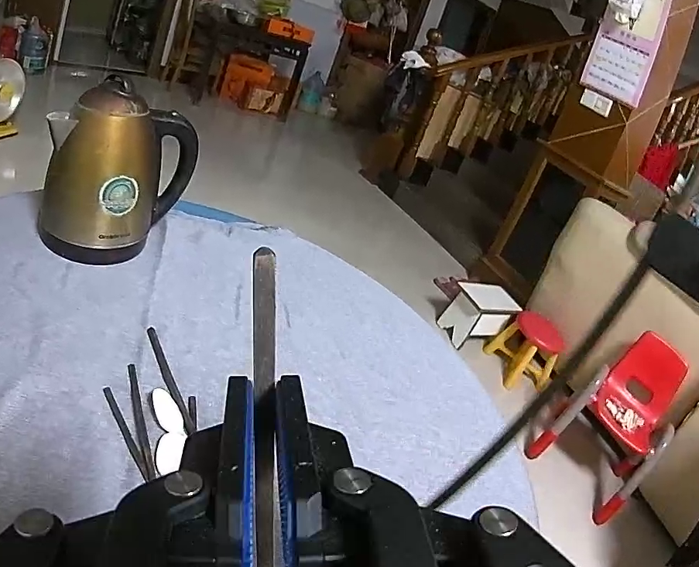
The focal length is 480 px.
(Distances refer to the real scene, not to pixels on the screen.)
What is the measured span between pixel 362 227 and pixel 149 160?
2142 millimetres

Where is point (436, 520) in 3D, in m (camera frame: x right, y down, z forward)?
(0.016, 0.040, 0.073)

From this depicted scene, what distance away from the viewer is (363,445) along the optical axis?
0.487 meters

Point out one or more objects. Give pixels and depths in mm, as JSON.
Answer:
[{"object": "spoons", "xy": [170, 423], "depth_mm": 396}]

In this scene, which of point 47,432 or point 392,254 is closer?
point 47,432

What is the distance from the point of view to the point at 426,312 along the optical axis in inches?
83.70

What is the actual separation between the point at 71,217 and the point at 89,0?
465.2 centimetres

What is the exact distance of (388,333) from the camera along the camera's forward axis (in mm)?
692

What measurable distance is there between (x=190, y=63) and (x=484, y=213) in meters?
2.925

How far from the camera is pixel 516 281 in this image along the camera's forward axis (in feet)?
7.690

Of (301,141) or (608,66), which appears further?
(301,141)

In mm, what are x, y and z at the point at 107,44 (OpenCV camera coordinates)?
(-2373, -2472, 3944)

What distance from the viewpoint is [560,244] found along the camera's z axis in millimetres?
1931

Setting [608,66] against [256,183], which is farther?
[256,183]

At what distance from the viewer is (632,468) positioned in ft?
5.206

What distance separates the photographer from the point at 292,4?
4170mm

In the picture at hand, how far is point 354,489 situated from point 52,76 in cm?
417.0

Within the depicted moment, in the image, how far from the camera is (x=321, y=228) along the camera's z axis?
2425mm
